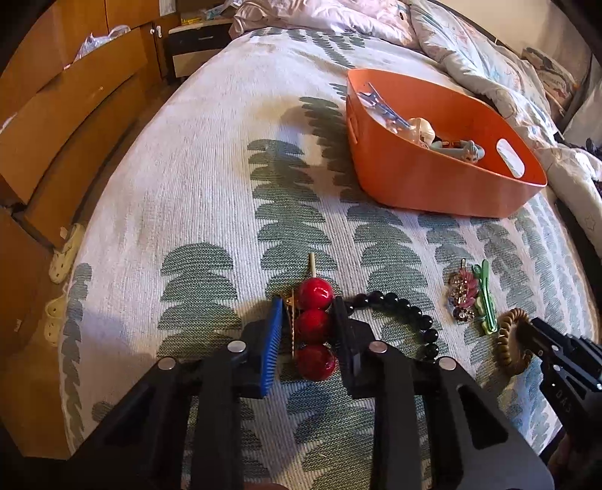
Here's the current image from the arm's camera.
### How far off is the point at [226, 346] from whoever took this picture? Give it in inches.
Roughly 3.1 in.

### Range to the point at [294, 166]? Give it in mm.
174 mm.

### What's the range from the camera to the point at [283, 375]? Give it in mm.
About 102 mm from the camera.

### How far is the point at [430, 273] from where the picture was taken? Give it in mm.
148 mm, roughly.

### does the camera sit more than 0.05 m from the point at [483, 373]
Yep

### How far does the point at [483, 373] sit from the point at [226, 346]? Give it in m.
About 0.170 m.

